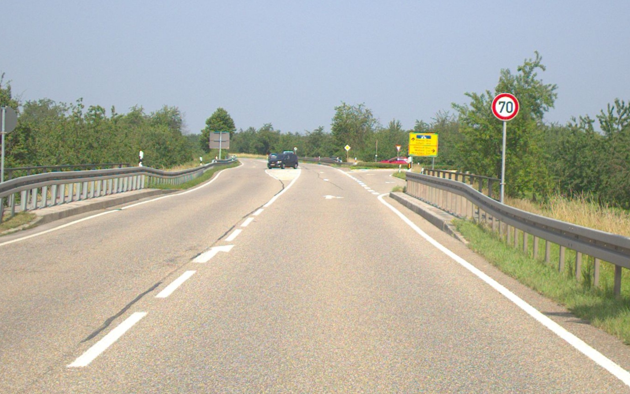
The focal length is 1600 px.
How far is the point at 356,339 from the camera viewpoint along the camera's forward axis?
13548 mm

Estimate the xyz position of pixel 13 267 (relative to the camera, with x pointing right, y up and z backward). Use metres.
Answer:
(-4.11, -0.95, -21.82)

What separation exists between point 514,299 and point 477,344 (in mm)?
4401

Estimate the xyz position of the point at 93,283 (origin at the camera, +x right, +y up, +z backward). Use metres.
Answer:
(-2.65, -1.03, -19.14)

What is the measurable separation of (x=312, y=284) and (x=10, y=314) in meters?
5.07

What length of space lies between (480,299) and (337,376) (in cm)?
660

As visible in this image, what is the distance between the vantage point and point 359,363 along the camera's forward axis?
11859mm

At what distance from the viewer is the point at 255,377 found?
11.1 metres

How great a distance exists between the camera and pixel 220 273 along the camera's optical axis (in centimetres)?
2101

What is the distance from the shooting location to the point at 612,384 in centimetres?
1090

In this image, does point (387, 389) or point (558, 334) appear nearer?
point (387, 389)

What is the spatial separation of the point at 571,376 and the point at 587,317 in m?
4.35

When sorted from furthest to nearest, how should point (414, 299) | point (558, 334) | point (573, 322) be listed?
point (414, 299) > point (573, 322) > point (558, 334)

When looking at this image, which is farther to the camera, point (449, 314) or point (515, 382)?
point (449, 314)

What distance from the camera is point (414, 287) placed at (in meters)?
19.0

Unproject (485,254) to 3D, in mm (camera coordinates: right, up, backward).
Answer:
(2749, -928, -25748)

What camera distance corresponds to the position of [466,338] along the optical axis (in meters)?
13.7

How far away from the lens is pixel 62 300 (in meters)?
16.9

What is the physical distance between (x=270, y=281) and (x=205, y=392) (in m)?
9.29

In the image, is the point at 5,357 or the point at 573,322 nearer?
the point at 5,357

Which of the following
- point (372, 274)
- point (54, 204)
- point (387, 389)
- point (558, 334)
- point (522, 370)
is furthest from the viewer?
point (54, 204)

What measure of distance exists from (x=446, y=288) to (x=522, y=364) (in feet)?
23.3

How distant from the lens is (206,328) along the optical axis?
14298 millimetres
